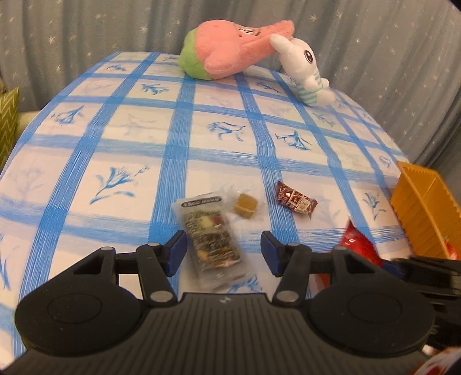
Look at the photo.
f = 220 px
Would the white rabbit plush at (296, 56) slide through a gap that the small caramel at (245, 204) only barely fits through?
No.
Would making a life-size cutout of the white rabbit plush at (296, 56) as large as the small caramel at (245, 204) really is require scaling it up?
No.
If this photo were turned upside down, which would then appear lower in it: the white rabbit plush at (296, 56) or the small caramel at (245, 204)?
The white rabbit plush.
